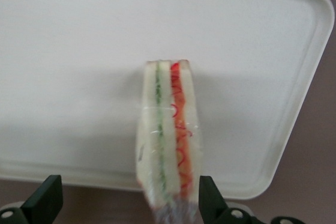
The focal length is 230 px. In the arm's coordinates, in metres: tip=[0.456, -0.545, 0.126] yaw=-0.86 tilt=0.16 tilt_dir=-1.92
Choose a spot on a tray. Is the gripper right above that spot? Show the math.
Tray: pixel (46, 48)
Where the gripper would land: (130, 118)
Offset right in the image: about -0.086 m
Offset up in the image: about 0.084 m
Image right, in the arm's axes = (cos(yaw), sin(yaw)) = (cos(-0.86), sin(-0.86)) = (0.652, -0.758)
Image up, in the arm's axes = (-sin(yaw), cos(yaw)) = (0.758, 0.652)
Move = offset right * image right + offset up * image up = -0.086 * (0.652, -0.758) + 0.084 * (0.758, 0.652) = (0.008, 0.120) m
New position = tip + move = (0.456, -0.545) + (0.008, 0.120) = (0.464, -0.425) m
Distance to move = sqrt(0.008^2 + 0.120^2) = 0.120 m
Lined up (within 0.02 m)? 0.120 >= 0.02, so no
